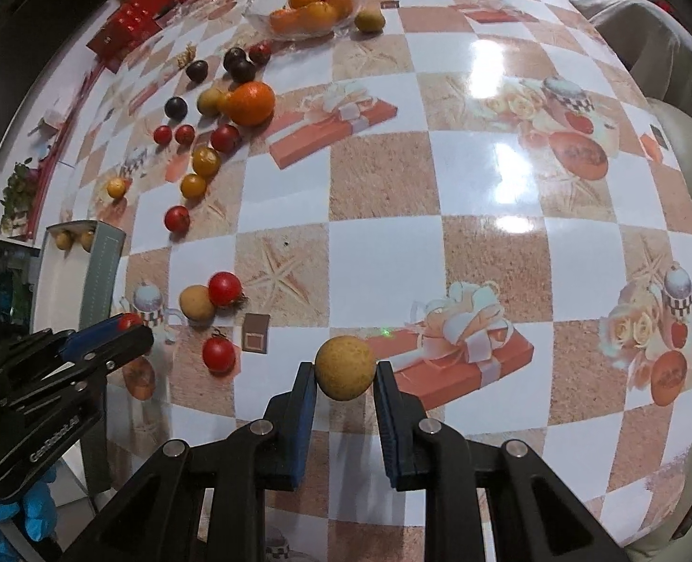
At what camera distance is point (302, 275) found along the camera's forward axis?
0.175 meters

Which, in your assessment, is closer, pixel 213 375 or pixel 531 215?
pixel 531 215

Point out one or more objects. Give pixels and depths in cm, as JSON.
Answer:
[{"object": "tan round fruit", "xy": [345, 368], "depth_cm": 10.7}]

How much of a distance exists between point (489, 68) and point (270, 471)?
0.923ft

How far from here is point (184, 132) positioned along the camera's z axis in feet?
0.686

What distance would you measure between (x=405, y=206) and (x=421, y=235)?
2.0cm

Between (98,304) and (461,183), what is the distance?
316 mm

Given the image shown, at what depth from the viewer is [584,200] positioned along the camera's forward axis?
140 millimetres

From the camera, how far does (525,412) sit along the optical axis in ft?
0.434

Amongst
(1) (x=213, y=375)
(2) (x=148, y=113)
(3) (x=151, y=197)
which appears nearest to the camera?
(1) (x=213, y=375)

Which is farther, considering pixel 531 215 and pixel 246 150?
pixel 246 150

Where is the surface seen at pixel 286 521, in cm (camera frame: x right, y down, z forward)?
(-4.1, 16.3, 14.5)

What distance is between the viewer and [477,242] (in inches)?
6.07

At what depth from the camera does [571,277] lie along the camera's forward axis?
137 mm

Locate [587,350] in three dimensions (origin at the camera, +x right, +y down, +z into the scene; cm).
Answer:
(14.7, 3.9, 12.8)

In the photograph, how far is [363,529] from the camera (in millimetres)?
135

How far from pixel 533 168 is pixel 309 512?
26.9cm

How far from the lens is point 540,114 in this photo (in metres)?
0.155
